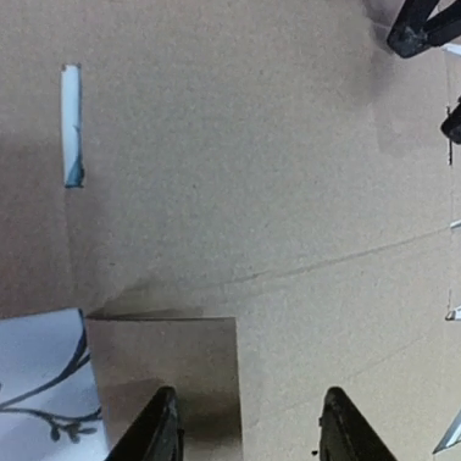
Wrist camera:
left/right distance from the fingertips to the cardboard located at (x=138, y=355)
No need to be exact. Centering the tool tip on the cardboard located at (x=138, y=355) calls for a sideways translation of 3 centimeters left.
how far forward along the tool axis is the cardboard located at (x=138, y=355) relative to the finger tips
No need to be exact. To be level with the cardboard located at (x=138, y=355), the gripper must still advance 1 centimeter.
